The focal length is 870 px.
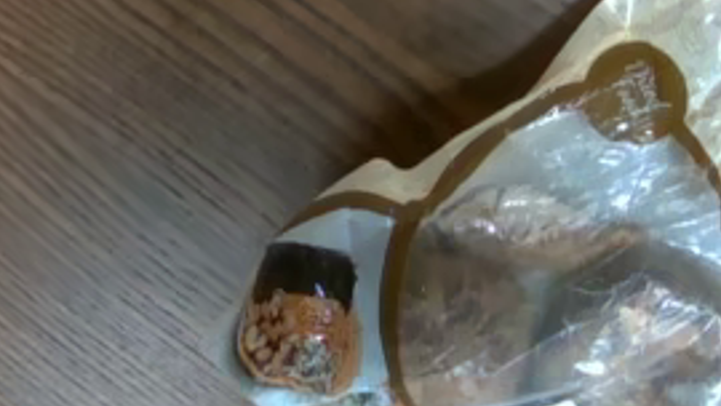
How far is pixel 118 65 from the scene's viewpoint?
23.3cm

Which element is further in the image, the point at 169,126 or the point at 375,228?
the point at 169,126

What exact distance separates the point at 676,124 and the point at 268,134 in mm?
102

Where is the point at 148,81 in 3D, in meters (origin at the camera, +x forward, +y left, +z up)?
(0.234, 0.059, 0.034)

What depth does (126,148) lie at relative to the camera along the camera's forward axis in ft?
0.785

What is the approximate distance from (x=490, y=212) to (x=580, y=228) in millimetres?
21

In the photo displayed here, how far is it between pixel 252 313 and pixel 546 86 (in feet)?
0.293

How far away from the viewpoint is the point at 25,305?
0.256m

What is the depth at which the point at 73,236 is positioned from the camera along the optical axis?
24.8 centimetres

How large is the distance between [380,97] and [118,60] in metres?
0.073

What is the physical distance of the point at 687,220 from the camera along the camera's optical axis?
0.677 ft

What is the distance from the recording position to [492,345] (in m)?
0.216

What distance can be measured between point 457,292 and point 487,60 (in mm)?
59

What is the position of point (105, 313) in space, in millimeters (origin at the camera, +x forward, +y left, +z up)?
(254, 76, -33)

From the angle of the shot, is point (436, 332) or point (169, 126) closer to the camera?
point (436, 332)

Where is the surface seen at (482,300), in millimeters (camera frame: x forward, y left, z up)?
(214, -28, -23)

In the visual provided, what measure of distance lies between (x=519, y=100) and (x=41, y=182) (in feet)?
0.446

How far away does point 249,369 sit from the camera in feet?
0.710

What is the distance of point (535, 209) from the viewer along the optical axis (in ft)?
0.684

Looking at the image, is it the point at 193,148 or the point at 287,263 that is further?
the point at 193,148

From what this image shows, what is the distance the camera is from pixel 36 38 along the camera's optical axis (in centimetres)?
23.4
